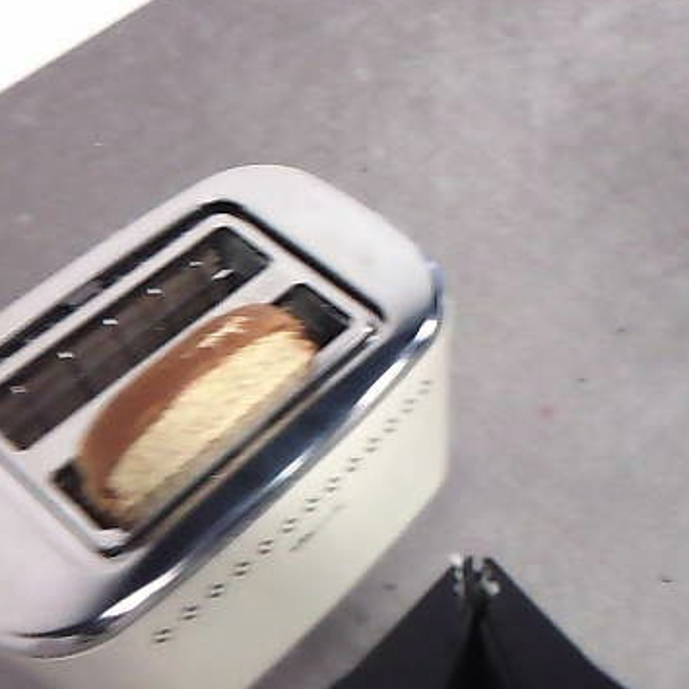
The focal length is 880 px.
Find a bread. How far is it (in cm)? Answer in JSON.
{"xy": [216, 381], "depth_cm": 34.6}
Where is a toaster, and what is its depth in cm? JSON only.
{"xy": [156, 618], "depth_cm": 34.5}
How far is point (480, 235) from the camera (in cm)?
67.6
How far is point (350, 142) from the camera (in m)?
0.722
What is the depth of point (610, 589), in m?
0.530
